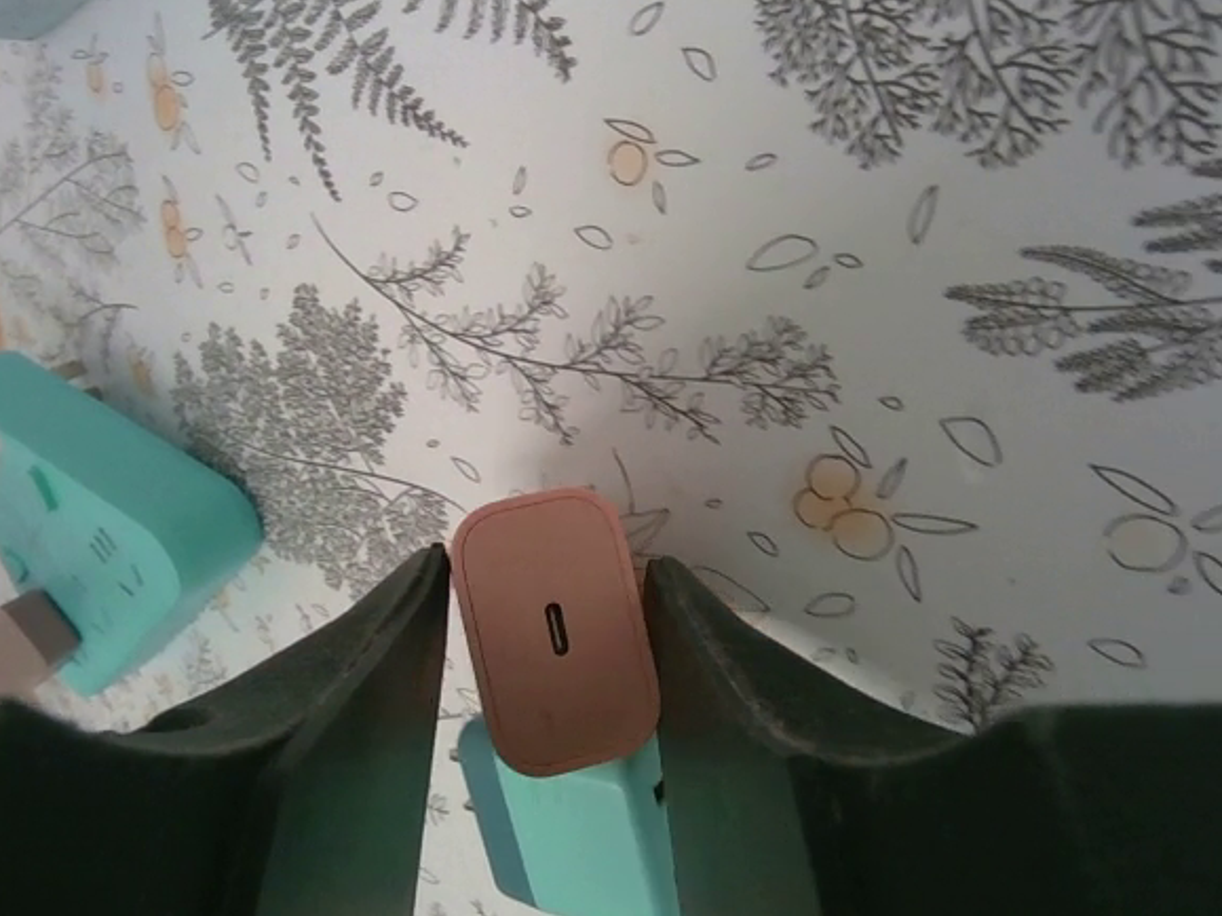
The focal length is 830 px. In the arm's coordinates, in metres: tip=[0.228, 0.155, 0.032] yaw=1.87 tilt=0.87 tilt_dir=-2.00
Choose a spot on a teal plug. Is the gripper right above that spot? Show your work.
Teal plug: at (583, 849)
Where the gripper would land: (545, 571)
Offset right in the picture ≈ 0.013 m
Offset up in the picture ≈ -0.051 m
Picture right, in the arm's axes = (cos(yaw), sin(yaw)) = (cos(1.87), sin(1.87)) = (-0.295, 0.956)
Picture up, in the arm's axes = (-sin(yaw), cos(yaw)) = (-0.956, -0.295)
Move = offset right × picture right + offset up × picture up = 0.013 × (-0.295, 0.956) + (-0.051) × (-0.956, -0.295) = (0.045, 0.027) m
Goal = tip + move = (0.228, 0.155) + (0.045, 0.027) = (0.273, 0.182) m
Distance to move = √(0.045² + 0.027²) = 0.052 m
Lined up (within 0.02 m)? 0.052 ≥ 0.02, so no
